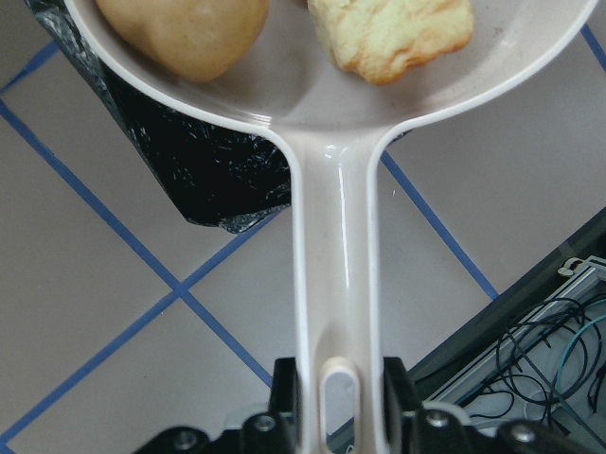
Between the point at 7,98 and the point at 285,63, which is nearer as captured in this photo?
the point at 285,63

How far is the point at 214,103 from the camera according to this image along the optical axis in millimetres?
187

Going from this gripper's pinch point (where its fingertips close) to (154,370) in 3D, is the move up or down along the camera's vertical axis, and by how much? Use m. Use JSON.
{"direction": "down", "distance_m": 0.092}

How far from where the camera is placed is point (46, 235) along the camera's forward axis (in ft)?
1.37

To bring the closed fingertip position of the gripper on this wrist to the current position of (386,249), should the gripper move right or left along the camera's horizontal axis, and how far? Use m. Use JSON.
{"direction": "right", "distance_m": 0.076}

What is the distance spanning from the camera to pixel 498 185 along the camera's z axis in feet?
1.54

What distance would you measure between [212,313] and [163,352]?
2.60 inches

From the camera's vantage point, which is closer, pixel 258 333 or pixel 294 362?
pixel 294 362

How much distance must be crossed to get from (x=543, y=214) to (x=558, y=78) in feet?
0.47

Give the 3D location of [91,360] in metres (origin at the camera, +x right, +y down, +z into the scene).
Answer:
(-0.218, 0.136, 0.451)

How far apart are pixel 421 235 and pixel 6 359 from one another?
445mm

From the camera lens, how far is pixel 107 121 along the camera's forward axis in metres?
0.40

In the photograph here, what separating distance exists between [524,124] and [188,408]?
0.47 meters

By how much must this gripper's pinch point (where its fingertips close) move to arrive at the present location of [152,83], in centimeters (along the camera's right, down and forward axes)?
(-6.8, -11.1, 0.1)

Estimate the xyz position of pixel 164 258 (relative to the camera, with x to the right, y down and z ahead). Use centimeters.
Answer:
(-13.9, 3.0, 43.8)

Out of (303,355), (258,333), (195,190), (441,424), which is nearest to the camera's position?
(441,424)

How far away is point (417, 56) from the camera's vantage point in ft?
0.57

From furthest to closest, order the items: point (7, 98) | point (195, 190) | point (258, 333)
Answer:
point (258, 333)
point (7, 98)
point (195, 190)

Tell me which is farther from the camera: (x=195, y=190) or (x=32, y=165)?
(x=32, y=165)

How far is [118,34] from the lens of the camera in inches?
6.83

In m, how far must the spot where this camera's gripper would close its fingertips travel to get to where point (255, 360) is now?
0.33

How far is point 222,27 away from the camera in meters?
0.18

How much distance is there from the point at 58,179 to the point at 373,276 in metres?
0.37

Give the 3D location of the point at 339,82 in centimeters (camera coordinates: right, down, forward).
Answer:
(1.6, -6.4, 19.2)

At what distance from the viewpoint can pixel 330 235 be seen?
15.6 centimetres

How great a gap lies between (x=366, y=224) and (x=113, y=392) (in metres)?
0.42

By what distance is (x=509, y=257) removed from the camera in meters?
0.49
